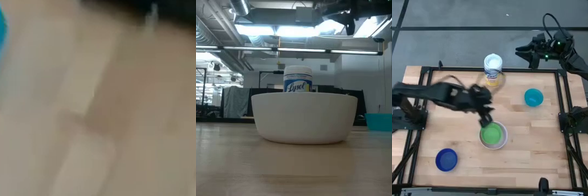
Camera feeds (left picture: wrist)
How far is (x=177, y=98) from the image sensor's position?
22.20 inches

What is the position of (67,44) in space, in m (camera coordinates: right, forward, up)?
(-0.043, 0.569, 0.069)

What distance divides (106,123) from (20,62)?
130 mm

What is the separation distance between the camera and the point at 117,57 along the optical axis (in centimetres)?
57.7

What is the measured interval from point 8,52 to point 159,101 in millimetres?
197

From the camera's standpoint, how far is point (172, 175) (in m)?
0.503

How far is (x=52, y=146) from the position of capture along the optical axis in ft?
1.588

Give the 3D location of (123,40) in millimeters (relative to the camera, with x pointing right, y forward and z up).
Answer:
(30, 595, 75)

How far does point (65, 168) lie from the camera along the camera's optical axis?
0.473m

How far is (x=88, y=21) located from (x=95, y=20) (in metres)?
0.012

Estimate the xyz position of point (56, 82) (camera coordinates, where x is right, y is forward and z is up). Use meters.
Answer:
(-0.053, 0.533, 0.018)

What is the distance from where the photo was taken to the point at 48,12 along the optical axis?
1.938 feet

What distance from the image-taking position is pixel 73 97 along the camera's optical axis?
527 millimetres

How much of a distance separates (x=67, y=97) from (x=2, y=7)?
0.160m

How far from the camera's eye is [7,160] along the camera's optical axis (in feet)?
1.511

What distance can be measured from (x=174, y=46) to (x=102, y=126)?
0.544ft

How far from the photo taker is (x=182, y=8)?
0.620 meters
